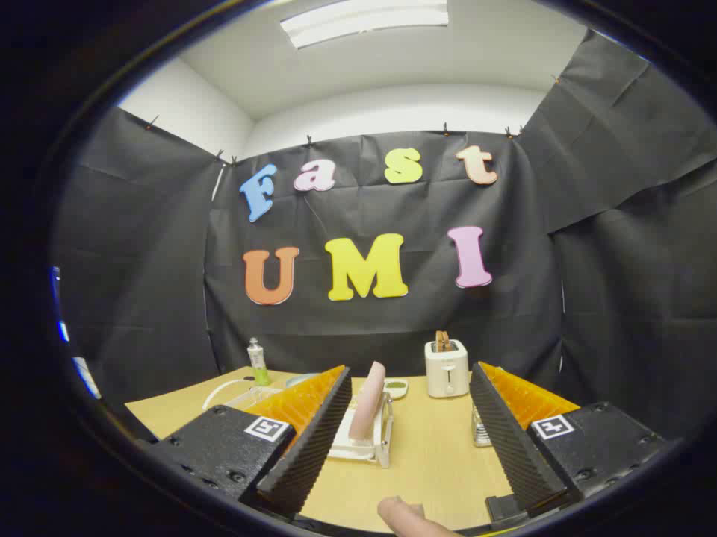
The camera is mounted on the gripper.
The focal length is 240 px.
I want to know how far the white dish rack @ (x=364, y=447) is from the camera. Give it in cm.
Around 28.2 cm

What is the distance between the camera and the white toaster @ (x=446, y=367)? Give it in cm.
Around 57.9 cm

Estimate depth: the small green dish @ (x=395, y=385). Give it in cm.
Around 69.7 cm

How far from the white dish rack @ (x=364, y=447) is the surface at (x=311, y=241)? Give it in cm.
Around 98.4 cm

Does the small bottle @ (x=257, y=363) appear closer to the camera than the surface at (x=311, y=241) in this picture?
Yes

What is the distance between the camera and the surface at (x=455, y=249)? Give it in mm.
Around 979 mm

